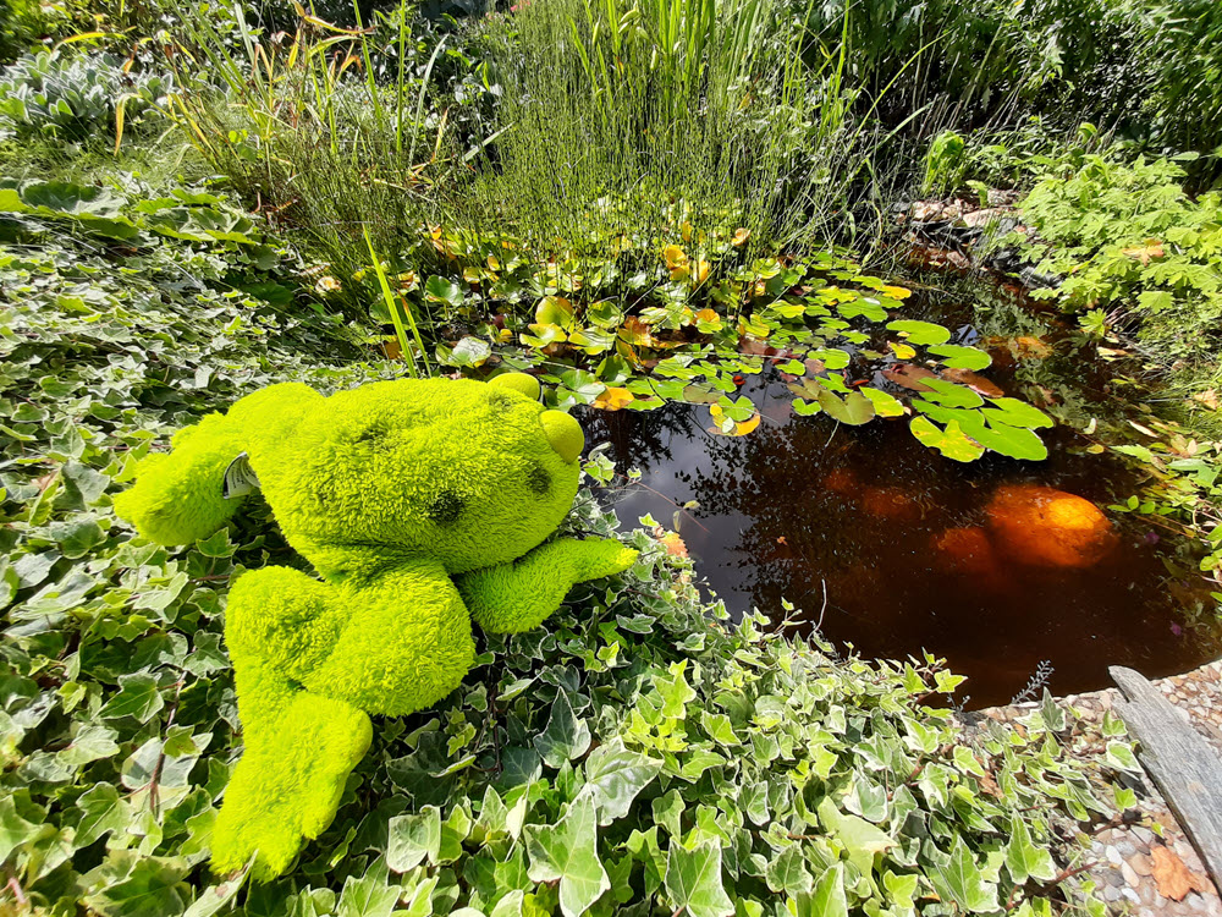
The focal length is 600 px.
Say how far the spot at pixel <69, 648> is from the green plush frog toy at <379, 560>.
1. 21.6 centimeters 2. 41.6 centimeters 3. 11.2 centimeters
1. 21.6 centimeters
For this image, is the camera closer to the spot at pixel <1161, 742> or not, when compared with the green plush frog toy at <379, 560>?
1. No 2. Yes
1. No
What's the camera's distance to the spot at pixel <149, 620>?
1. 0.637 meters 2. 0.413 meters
2. 0.413 meters
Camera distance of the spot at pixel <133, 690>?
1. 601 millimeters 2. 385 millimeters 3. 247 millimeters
2. 385 millimeters
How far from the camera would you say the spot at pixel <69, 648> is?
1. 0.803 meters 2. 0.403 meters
2. 0.403 meters
